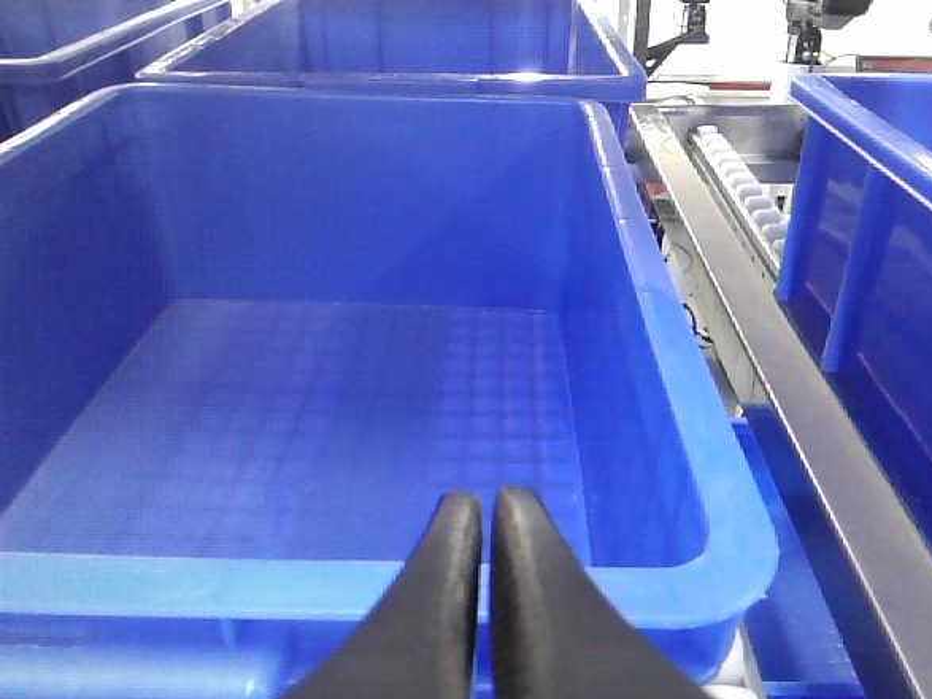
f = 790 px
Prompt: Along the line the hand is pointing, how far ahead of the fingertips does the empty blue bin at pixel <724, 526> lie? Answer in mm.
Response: 57 millimetres

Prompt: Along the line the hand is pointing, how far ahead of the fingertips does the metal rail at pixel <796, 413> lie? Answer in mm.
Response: 265 millimetres

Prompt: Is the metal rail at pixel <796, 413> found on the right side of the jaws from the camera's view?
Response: yes

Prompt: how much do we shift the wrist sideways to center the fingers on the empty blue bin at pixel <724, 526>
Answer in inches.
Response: 2.2 inches to the right

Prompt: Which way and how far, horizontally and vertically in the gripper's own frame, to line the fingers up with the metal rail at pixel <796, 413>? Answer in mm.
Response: 162 millimetres to the right / 112 millimetres down

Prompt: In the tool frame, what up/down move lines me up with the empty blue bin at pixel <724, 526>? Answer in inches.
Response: 1.4 inches down

